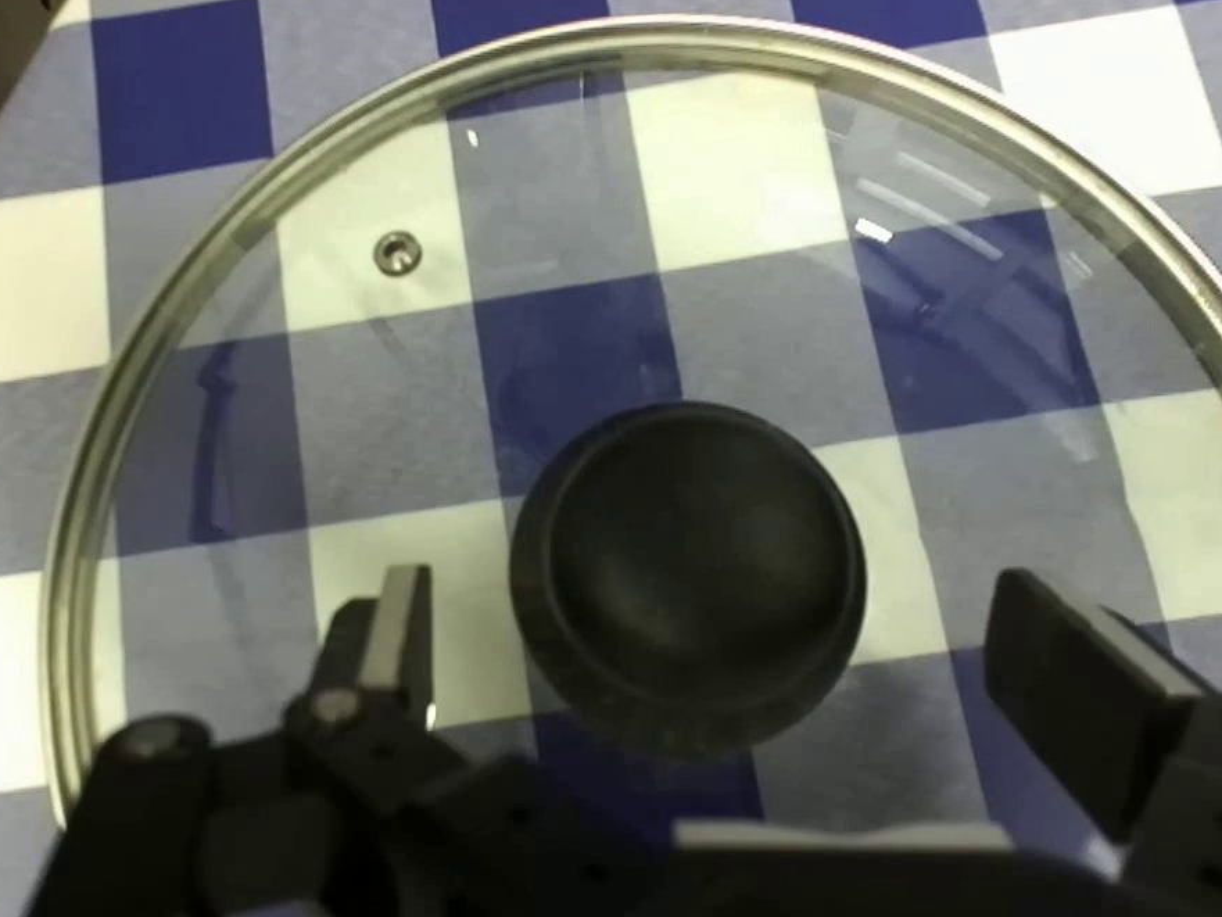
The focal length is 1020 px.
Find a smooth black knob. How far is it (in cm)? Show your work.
Location: (692, 563)
Opposite edges: (512, 598), (864, 559)
Size in the image = √((864 - 512)² + (598 - 559)²) = 354 px
Actual size ≈ 5.4 cm
Depth = focal length × actual size / size in the image = 1020 × 5.4 / 354 = 15.6 cm
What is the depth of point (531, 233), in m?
0.220
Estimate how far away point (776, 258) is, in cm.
21.4
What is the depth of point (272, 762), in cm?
11.3
